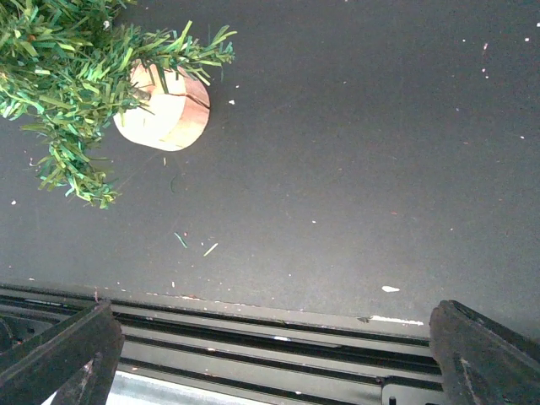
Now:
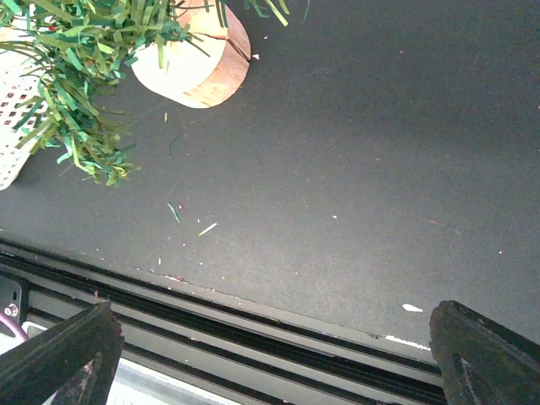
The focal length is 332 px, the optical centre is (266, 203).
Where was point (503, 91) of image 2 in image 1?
[428, 101]
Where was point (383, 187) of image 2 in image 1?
[349, 191]
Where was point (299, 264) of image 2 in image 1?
[291, 267]
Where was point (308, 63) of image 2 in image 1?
[273, 102]
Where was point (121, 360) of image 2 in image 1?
[148, 379]
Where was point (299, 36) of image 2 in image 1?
[264, 82]
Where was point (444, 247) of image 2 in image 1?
[406, 233]
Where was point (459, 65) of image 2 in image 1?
[391, 86]
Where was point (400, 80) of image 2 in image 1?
[347, 104]
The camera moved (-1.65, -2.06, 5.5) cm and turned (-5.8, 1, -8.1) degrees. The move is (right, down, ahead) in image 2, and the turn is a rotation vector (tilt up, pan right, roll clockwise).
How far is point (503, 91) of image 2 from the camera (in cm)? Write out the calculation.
Match in image 1: (428, 101)
Lens distortion: small
Without the rotation = (428, 101) rotated by (5.8, -1, 8.1) degrees = (442, 89)
Shift in x = 442 - 503 = -61 px
Pixels from centre = 442 - 266 = 176 px
Depth = (focal length × move right - pixels from centre × move ahead) / shift = (332 × (-1.65) - 176 × 5.5) / (-61) = (-547.8 - 968) / (-61) = -1515.8 / (-61) = 24.8 cm
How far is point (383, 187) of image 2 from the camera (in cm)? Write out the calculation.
Match in image 1: (349, 191)
Lens distortion: small
Without the rotation = (349, 191) rotated by (5.8, -1, 8.1) degrees = (347, 169)
Shift in x = 347 - 383 = -36 px
Pixels from centre = 347 - 266 = 81 px
Depth = (focal length × move right - pixels from centre × move ahead) / shift = (332 × (-1.65) - 81 × 5.5) / (-36) = (-547.8 - 445.5) / (-36) = -993.3 / (-36) = 27.6 cm
